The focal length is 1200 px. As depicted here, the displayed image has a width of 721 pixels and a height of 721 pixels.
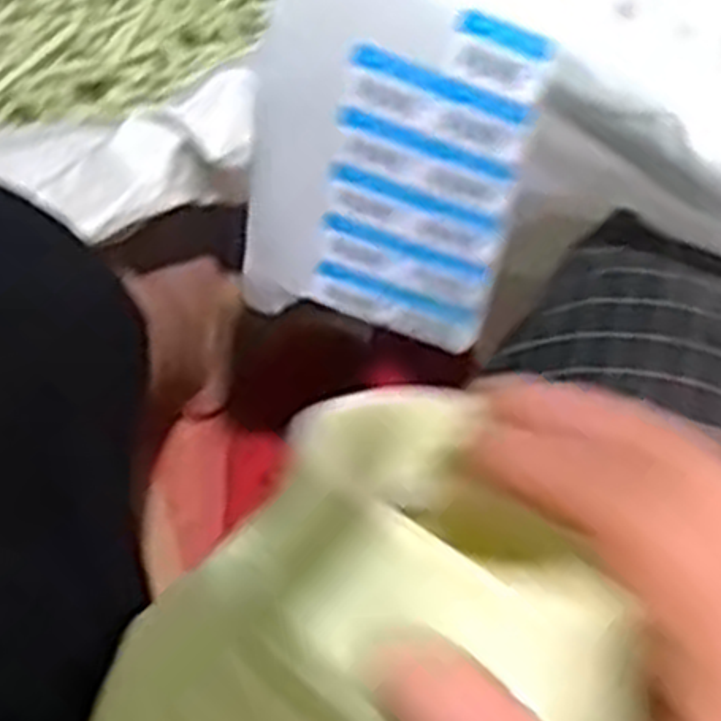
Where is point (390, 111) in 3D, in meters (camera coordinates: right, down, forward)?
(0.011, -0.095, 0.455)

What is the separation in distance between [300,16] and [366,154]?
0.060 m

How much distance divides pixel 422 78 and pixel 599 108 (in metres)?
0.069

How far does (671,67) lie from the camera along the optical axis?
1.388 ft

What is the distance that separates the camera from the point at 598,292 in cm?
47.2

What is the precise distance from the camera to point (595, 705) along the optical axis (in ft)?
0.766

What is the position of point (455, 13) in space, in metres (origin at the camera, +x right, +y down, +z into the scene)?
(0.034, -0.126, 0.426)

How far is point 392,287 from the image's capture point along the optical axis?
1.698ft

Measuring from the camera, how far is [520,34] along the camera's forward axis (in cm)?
42.2

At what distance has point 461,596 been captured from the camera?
0.747ft

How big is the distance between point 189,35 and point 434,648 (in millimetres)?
847

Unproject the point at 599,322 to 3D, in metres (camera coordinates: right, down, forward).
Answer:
(0.093, -0.015, 0.463)

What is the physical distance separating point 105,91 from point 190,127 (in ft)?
0.966

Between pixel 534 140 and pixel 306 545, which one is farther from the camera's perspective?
pixel 534 140

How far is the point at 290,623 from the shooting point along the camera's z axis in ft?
0.781

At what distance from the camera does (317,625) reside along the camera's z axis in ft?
0.767

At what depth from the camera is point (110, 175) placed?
756mm

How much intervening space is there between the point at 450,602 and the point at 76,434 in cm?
43.8

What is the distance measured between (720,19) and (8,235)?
1.079 feet
